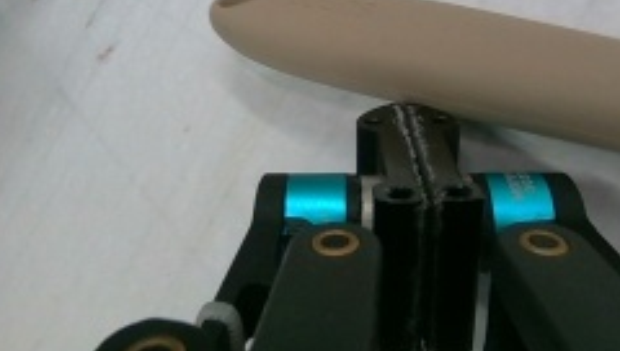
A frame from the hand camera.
Query: How far does the camera sit from the spot at pixel (577, 120) in centimetres?
Result: Estimated at 8.5 centimetres.
Query: What's the range from the camera to the spot at pixel (474, 50) in centimetres?
Result: Close to 8.7 centimetres.
Query: how far away is the spot at pixel (432, 277) from the camera in this shot
Use centimetres.
Result: Close to 7.6 centimetres.
Query: Compute the depth of the spot at pixel (316, 192) in camera coordinates. Use centimetres.
Result: 8.5 centimetres, roughly.
Query: What depth does the camera see the spot at pixel (259, 132) at in centimetres?
Result: That's 14.3 centimetres.
